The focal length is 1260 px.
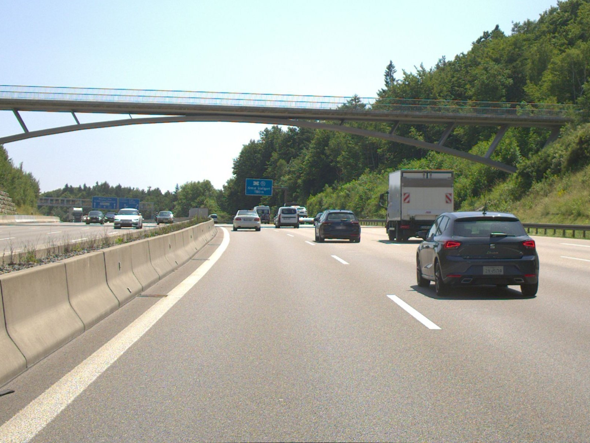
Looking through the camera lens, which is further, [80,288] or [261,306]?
[261,306]

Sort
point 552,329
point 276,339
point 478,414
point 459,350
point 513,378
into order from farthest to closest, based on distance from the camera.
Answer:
point 552,329, point 276,339, point 459,350, point 513,378, point 478,414

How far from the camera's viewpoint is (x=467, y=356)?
12.9 m

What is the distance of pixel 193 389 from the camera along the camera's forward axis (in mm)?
10345

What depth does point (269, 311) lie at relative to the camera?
18.2 metres

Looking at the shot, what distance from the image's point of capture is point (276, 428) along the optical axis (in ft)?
28.5

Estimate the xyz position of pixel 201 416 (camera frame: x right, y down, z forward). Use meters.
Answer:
(-0.67, 1.39, 9.06)

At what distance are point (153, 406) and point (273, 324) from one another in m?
6.86

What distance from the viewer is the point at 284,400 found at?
9.90 m

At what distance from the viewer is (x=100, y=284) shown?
16.8 metres

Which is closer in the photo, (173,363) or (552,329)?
(173,363)

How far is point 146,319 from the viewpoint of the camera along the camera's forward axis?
16.5 metres

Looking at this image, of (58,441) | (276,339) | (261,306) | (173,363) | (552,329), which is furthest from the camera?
(261,306)

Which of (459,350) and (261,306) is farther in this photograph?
(261,306)

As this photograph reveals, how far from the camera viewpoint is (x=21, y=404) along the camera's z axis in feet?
31.3

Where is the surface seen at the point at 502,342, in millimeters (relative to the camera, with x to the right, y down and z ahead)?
(2336, 1348, 14187)

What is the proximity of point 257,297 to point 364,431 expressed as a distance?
12.3 meters

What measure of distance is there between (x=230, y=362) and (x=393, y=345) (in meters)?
2.32

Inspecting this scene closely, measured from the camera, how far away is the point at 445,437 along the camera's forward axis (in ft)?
27.0

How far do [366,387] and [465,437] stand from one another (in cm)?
234

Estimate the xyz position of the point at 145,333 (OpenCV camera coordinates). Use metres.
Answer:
(-1.75, 1.31, 14.85)

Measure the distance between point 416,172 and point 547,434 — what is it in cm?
4620

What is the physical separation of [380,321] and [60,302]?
4750mm
